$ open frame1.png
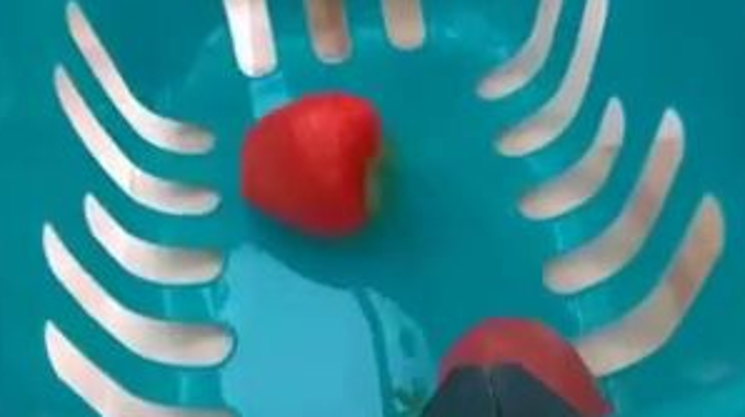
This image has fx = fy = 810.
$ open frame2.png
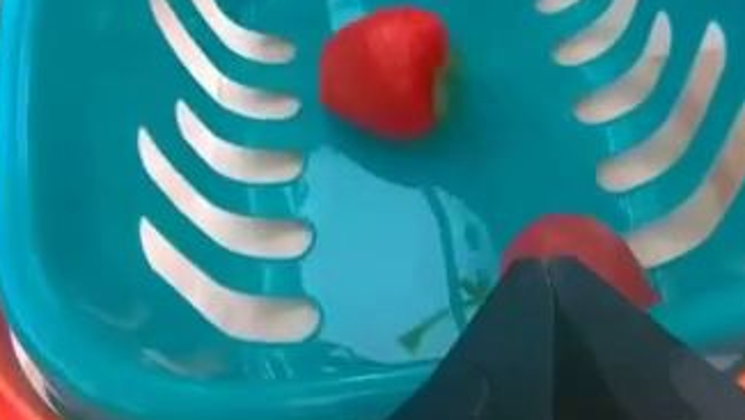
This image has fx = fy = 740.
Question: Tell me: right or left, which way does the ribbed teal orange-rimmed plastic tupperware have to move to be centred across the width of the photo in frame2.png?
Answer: right

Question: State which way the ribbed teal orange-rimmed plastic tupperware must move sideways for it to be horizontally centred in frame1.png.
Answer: right

